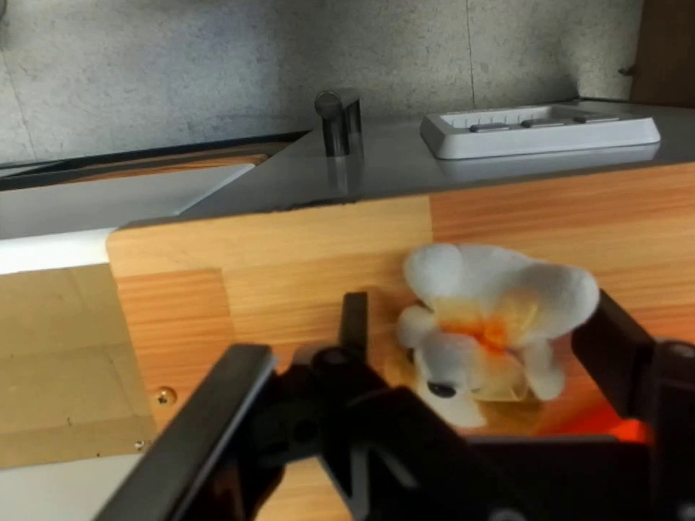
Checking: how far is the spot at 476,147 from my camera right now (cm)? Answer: 25.9 cm
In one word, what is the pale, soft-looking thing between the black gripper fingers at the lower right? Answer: Plush
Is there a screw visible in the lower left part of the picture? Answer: Yes, there is.
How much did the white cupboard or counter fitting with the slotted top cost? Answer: The photo can't show what it cost.
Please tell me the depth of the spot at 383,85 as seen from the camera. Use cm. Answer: 71.2 cm
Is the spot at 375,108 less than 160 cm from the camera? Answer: yes
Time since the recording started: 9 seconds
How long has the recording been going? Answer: 9 seconds
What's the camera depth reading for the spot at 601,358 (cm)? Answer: 14.5 cm
